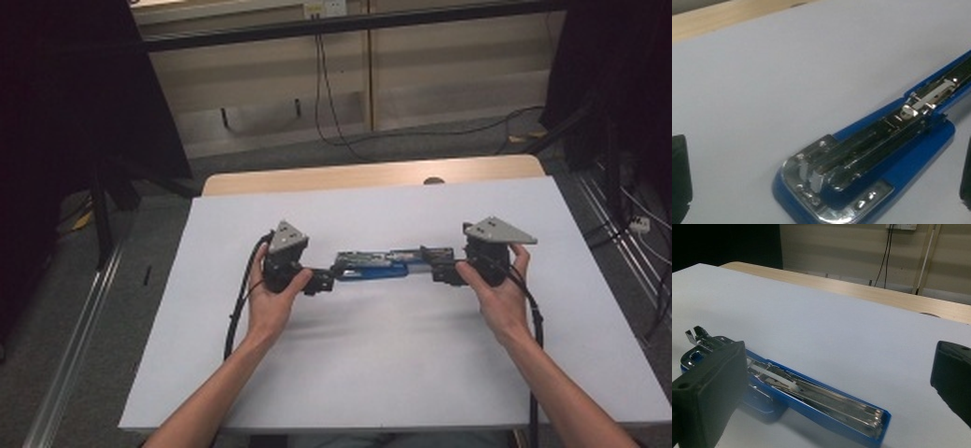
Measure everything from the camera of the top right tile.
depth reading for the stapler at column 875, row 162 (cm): 17
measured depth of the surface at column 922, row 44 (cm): 33
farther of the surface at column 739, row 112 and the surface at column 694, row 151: surface at column 739, row 112
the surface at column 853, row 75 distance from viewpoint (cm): 27
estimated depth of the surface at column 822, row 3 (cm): 38
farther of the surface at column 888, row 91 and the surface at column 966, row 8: surface at column 966, row 8
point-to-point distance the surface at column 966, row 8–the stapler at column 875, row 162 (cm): 33
